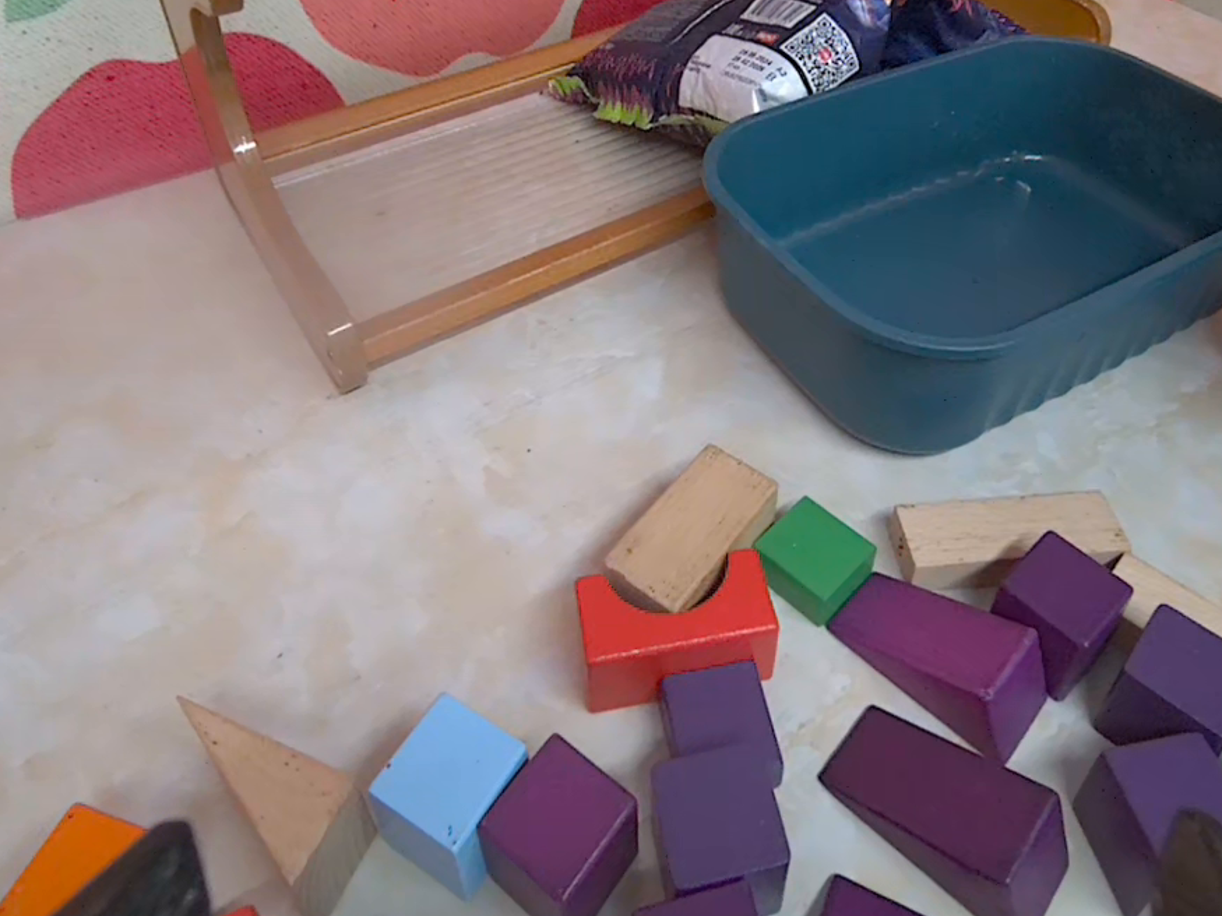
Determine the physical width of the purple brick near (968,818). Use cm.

Just about 3.2 centimeters.

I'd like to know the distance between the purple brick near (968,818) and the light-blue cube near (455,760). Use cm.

It's about 13.4 centimeters.

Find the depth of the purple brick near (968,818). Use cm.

It's roughly 24.4 centimeters from the lens.

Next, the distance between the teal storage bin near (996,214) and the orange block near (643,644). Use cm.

roughly 29.3 centimeters

